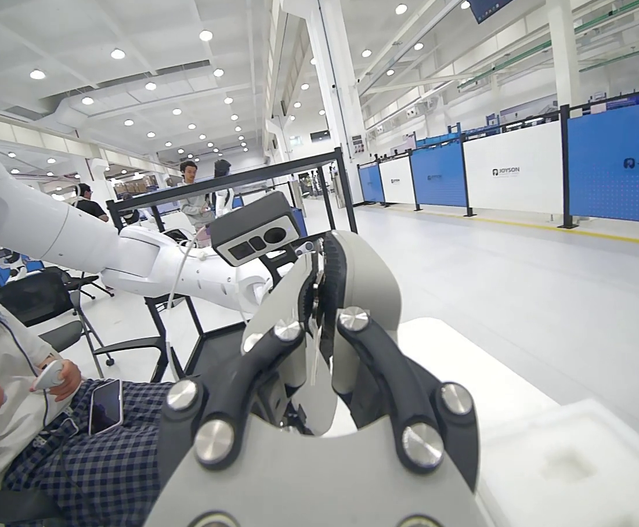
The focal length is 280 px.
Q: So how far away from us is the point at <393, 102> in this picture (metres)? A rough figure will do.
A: approx. 6.08 m
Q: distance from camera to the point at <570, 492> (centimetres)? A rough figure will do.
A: approx. 27 cm
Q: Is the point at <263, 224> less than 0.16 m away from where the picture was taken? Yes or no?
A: no
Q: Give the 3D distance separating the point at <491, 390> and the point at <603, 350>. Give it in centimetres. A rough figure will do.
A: approx. 129 cm
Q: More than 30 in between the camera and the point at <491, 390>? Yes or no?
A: no
